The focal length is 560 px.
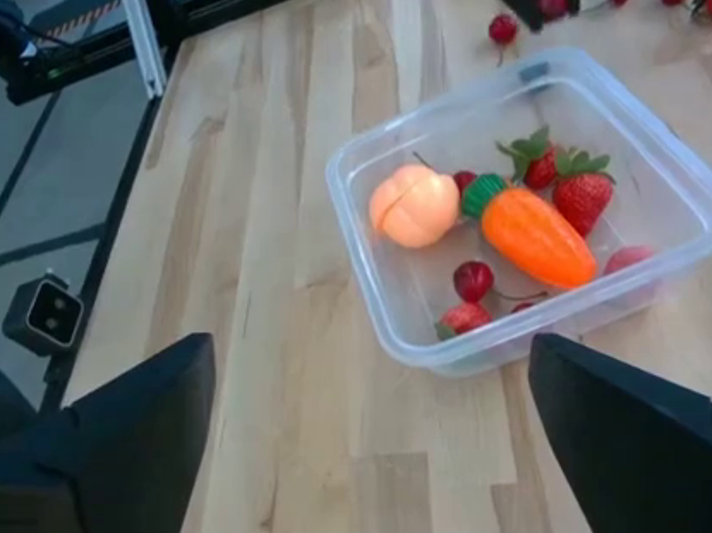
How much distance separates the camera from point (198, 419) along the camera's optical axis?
93mm

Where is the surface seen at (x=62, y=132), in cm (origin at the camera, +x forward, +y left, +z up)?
(269.1, 144.8, 66.0)

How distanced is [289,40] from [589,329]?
1.491 feet

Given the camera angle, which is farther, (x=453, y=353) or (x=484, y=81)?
(x=484, y=81)

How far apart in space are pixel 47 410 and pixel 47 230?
2093mm

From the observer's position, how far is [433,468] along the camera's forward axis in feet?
0.95

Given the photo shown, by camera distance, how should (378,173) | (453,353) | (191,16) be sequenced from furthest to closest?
(191,16) > (378,173) > (453,353)

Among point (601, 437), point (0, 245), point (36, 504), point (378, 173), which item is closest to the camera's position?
point (36, 504)

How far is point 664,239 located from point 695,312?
0.04 m

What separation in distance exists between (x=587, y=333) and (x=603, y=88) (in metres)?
0.14

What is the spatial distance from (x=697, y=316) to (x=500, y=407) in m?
0.11

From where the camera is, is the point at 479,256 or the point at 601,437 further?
the point at 479,256

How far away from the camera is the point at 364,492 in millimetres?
295

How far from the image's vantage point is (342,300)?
0.37 meters

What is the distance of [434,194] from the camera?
33.8cm

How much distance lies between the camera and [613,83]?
1.007 feet

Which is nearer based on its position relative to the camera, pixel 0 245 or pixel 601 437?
pixel 601 437

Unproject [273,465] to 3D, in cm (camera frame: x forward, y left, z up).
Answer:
(32.1, 4.8, -11.5)

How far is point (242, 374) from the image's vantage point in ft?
1.21

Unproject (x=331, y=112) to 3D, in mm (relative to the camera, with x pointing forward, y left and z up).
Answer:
(497, 22, 137)

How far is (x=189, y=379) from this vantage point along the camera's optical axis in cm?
8.7

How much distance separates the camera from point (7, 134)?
2.93m

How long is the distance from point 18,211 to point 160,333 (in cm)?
241.9
